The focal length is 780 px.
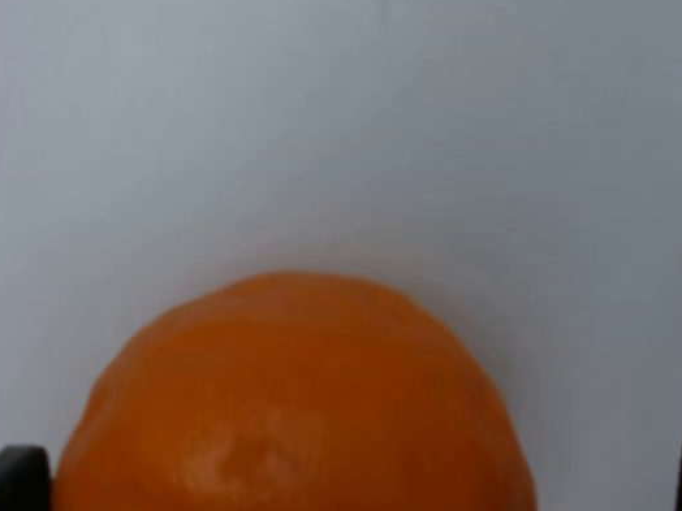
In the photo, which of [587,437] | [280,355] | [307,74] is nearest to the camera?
[280,355]

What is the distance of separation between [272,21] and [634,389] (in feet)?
0.330

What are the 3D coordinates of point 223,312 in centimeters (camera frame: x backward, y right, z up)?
(-11.8, -1.8, -0.9)

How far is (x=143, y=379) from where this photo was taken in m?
0.107

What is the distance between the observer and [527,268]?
15.1 centimetres

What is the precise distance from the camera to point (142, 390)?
0.345 ft

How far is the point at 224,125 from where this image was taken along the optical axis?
0.458 ft

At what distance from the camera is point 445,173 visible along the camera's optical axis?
145 millimetres

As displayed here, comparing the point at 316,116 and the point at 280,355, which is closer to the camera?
the point at 280,355

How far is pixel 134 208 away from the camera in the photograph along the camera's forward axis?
142 mm

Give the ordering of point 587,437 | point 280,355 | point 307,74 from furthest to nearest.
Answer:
point 587,437 → point 307,74 → point 280,355

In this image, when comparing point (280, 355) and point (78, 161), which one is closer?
point (280, 355)

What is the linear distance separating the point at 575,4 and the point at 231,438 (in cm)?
9.5

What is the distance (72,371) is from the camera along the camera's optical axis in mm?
150

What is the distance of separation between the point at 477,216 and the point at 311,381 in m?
0.059

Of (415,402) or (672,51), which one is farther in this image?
(672,51)

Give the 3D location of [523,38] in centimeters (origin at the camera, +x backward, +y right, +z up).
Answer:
(-14.0, 3.2, 3.8)

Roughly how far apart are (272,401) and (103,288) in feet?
0.194

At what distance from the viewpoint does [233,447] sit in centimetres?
9.7

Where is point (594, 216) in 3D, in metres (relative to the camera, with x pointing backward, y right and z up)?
(-0.149, 0.048, 0.007)

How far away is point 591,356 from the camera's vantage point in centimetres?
15.7

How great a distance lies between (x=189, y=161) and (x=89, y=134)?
18mm

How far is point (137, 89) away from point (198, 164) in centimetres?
1.6
